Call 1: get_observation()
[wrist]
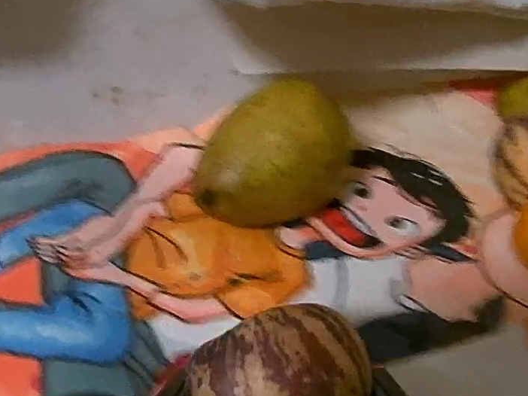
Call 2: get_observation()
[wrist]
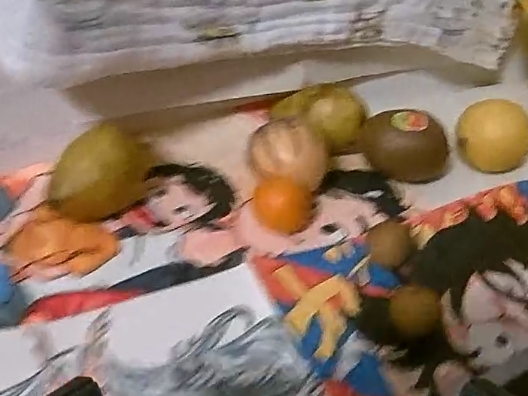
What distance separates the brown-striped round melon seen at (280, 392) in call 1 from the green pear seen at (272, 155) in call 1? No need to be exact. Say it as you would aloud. Eleven centimetres
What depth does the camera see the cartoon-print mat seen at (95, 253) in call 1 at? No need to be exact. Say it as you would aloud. Twenty-one centimetres
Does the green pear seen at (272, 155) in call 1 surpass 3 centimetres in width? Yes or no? Yes
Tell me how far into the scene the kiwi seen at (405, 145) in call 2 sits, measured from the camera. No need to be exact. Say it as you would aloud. Thirty-six centimetres
